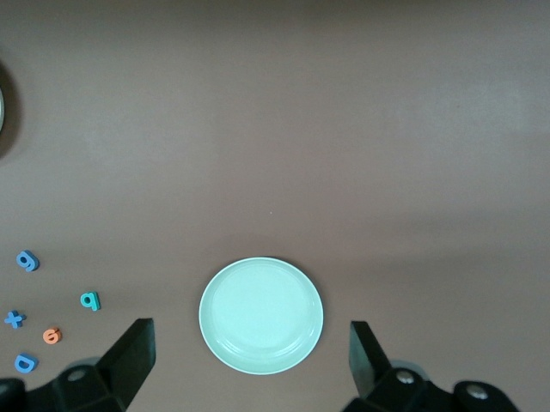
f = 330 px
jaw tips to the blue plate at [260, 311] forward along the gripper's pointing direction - 0.371 m.
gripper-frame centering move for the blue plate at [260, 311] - Left by 0.013 m, down by 0.156 m.
